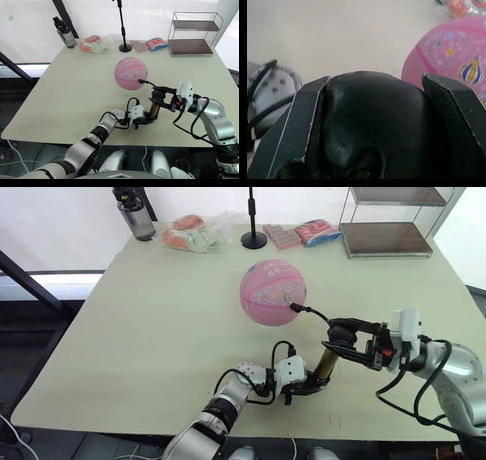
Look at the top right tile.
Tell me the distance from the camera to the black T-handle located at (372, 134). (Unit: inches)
2.6 in
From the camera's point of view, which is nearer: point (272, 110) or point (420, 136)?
point (420, 136)
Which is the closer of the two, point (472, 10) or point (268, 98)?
point (268, 98)
